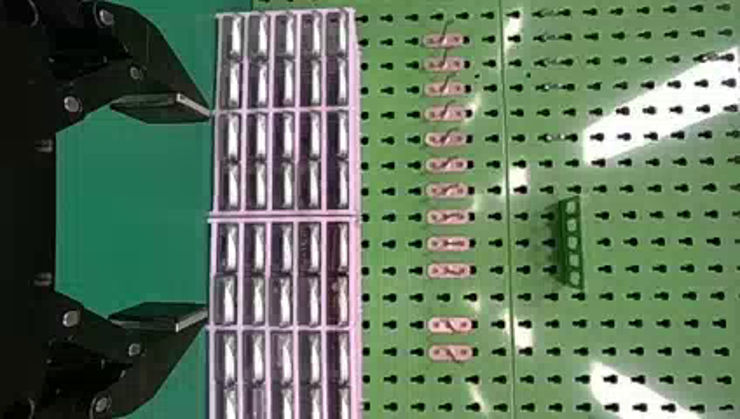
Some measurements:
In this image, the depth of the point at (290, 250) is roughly 56 cm.
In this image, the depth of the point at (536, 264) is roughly 70 cm.
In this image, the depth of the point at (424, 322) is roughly 70 cm.
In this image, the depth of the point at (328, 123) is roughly 59 cm.
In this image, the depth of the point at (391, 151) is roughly 73 cm.
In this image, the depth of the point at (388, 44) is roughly 76 cm.
